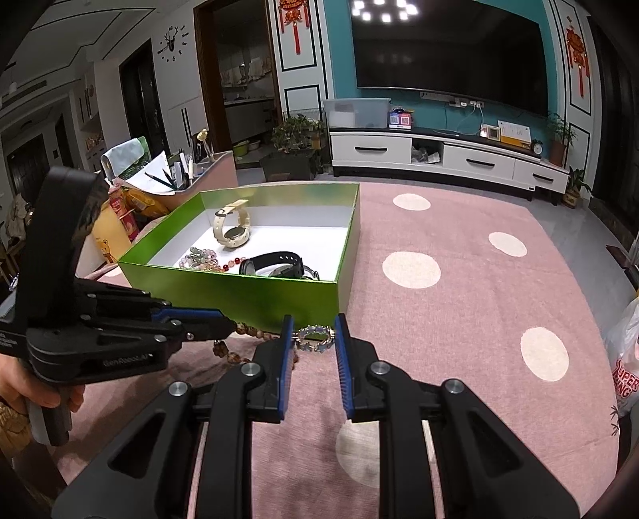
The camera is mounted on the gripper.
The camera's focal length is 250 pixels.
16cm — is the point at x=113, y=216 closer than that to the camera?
no
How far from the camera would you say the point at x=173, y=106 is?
Approximately 215.5cm.
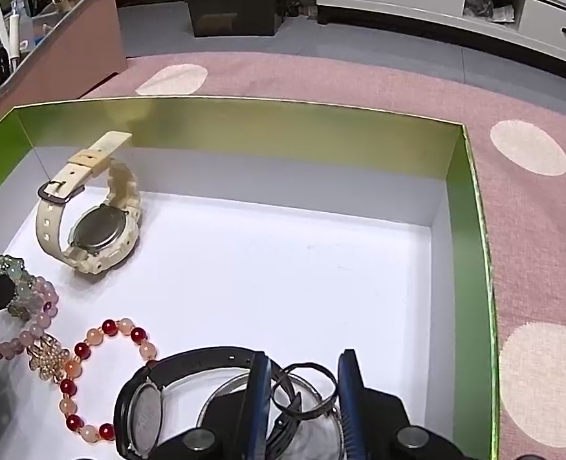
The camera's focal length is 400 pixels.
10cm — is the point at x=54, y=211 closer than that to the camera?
no
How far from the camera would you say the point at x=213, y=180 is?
Approximately 22.9cm.
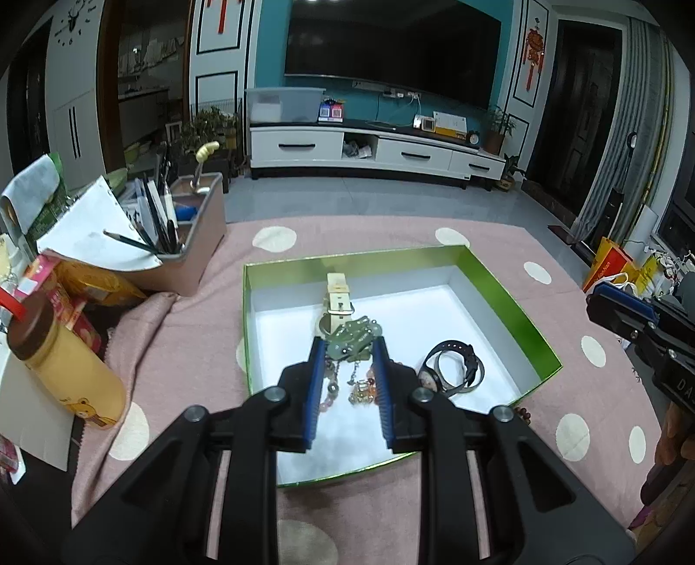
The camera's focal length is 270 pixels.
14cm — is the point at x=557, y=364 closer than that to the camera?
no
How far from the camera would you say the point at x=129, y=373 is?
Approximately 19.6cm.
